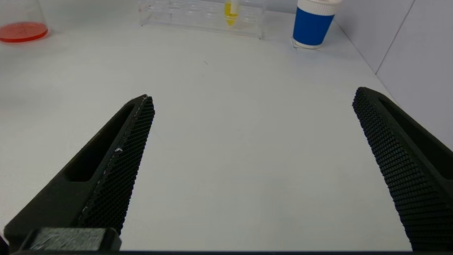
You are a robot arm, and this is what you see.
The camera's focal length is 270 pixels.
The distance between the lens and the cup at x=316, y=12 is 45.6 centimetres.
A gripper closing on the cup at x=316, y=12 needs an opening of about 6.3 centimetres.
